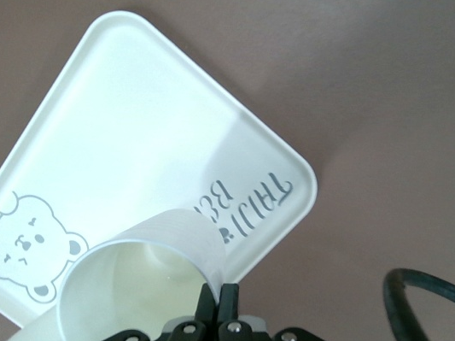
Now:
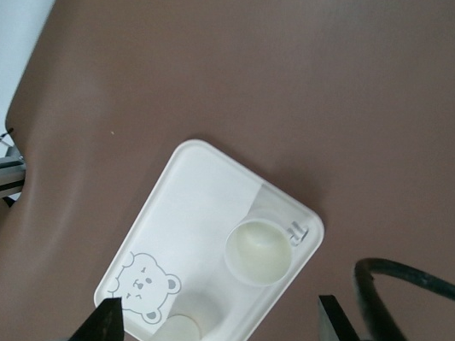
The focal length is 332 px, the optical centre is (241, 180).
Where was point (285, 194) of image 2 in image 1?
[265, 125]
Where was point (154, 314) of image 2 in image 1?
[45, 288]
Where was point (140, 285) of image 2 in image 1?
[26, 245]
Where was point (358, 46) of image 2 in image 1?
out of view
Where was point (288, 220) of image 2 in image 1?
[265, 170]
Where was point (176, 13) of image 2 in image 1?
out of view
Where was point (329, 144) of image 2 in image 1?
[348, 51]
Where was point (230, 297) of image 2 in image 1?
hidden
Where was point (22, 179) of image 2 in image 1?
out of view
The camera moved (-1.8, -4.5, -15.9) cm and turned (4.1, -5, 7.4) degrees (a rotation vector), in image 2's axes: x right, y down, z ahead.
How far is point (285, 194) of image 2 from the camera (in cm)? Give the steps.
In image 1: (265, 125)
Lens distortion: small
Without the rotation = (265, 125) rotated by (-4.1, 5, -7.4) degrees = (288, 144)
Shift in y = 144 - 194 = -50 px
Pixels from centre = 144 - 180 = -36 px
Depth = (focal length * move down - pixels from centre * move ahead) / shift = (332 * (-4.5) - (-36) * (-15.9)) / (-50) = (-1494 - 572.4) / (-50) = -2066.4 / (-50) = 41.3 cm
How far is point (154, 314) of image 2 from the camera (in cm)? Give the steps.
In image 1: (45, 288)
Lens distortion: small
Without the rotation = (45, 288) rotated by (-4.1, 5, -7.4) degrees = (94, 332)
Shift in x = 94 - 154 = -60 px
Pixels from centre = 94 - 241 = -147 px
Depth = (focal length * move right - pixels from centre * move ahead) / shift = (332 * (-1.8) - (-147) * (-15.9)) / (-60) = (-597.6 - 2337.3) / (-60) = -2934.9 / (-60) = 48.9 cm
